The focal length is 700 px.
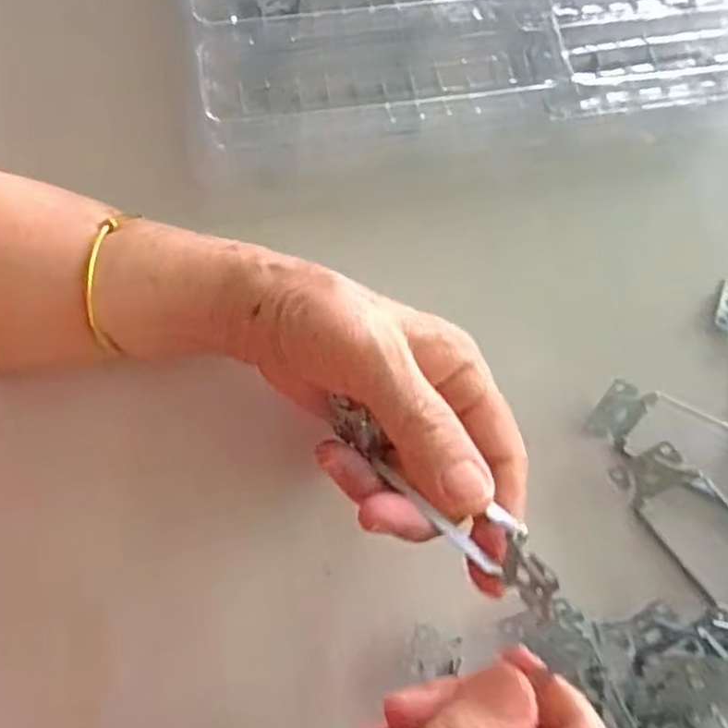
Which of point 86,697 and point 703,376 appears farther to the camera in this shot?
point 703,376

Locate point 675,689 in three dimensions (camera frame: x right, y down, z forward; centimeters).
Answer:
(12.5, 13.2, 36.2)

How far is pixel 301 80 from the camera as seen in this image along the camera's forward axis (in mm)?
334

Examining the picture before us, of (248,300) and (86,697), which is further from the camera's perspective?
(86,697)

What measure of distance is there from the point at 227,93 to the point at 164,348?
129mm

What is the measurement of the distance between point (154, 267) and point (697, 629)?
0.936 ft

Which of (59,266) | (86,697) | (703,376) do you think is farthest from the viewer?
(703,376)

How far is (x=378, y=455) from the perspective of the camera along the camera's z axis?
32.4 centimetres

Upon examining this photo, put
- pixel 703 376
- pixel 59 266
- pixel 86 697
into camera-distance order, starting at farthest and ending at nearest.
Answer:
pixel 703 376, pixel 86 697, pixel 59 266

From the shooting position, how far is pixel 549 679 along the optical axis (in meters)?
0.273

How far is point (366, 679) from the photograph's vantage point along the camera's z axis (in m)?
0.353

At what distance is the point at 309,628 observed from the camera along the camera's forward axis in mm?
357

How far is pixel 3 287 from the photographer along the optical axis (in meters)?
0.296

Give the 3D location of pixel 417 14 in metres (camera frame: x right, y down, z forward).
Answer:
(0.026, -0.178, 0.341)

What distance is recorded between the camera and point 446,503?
0.867 ft

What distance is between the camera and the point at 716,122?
1.324ft

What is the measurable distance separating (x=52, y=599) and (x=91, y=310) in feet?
0.463

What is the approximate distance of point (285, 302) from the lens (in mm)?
297

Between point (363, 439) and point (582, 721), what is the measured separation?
11.6 centimetres

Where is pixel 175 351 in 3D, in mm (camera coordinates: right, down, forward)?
(-91, -7, 326)

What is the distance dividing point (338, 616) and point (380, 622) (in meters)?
0.019

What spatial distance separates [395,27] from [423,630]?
0.288 m

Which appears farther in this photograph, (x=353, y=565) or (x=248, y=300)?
(x=353, y=565)
